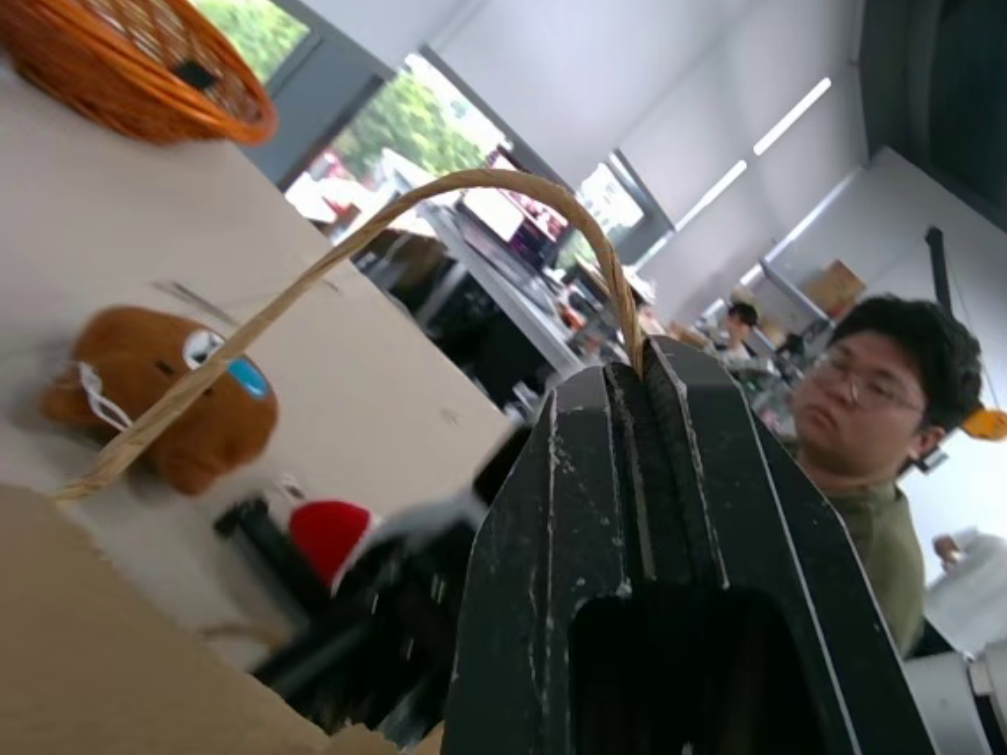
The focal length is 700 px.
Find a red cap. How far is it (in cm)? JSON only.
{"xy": [335, 535], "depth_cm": 31.0}
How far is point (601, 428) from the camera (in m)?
0.071
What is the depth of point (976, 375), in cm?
82.6
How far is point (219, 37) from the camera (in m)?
0.646
